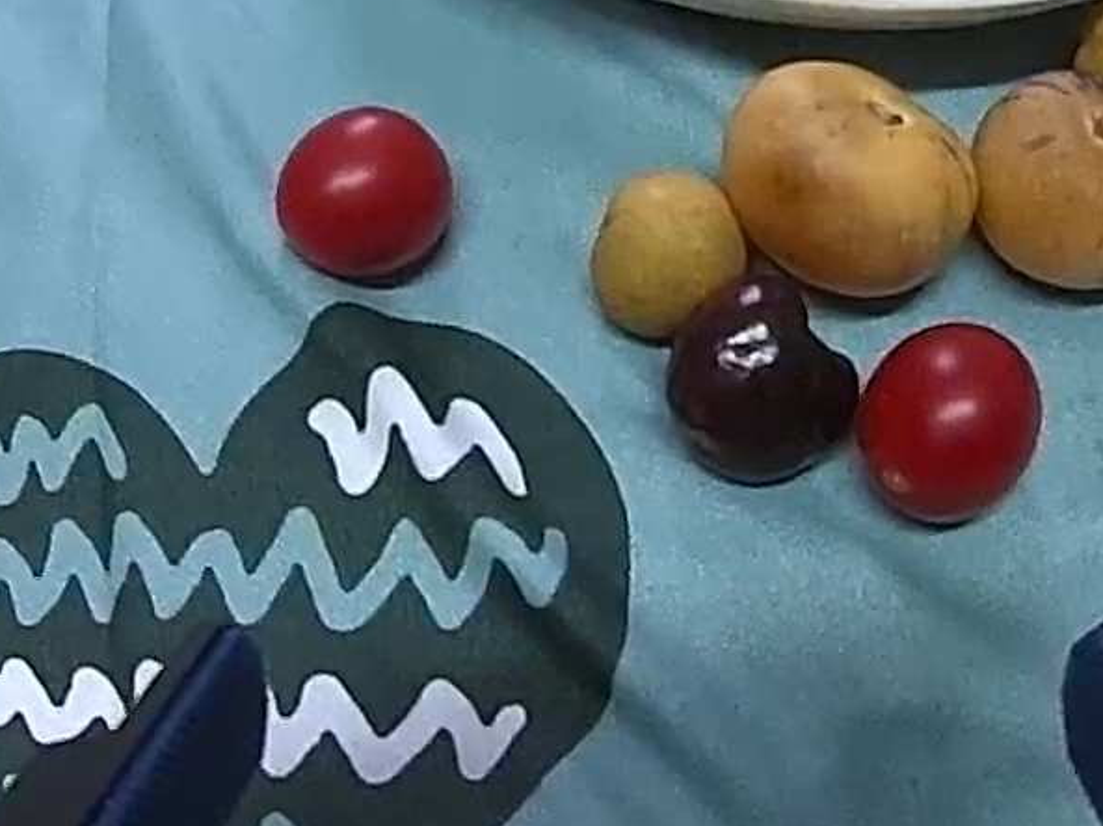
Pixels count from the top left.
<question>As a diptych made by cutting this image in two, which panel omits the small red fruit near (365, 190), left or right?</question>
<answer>Right.</answer>
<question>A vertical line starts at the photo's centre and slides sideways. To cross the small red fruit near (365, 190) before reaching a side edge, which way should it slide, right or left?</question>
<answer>Left.</answer>
